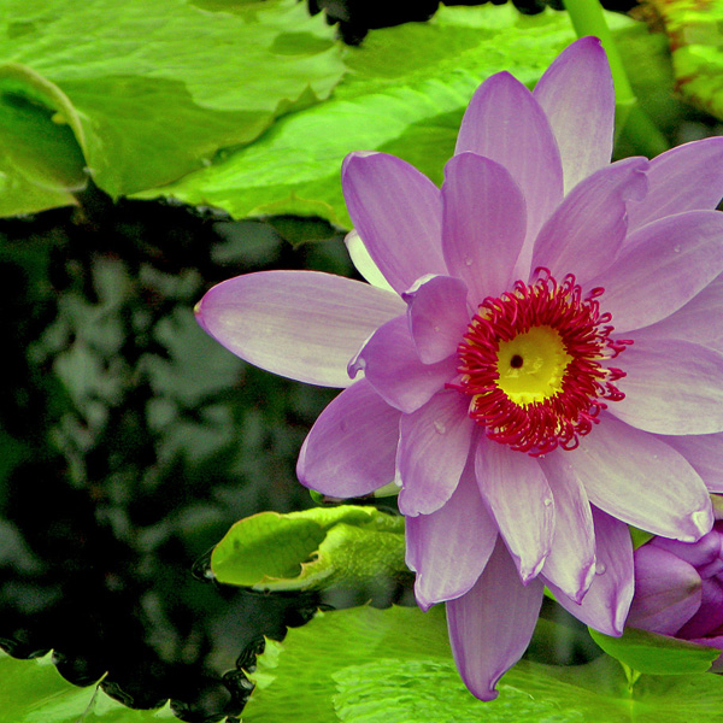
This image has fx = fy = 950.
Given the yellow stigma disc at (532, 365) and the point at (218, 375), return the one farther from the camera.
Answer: The point at (218, 375) is farther.
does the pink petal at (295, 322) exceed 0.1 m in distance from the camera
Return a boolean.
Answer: True
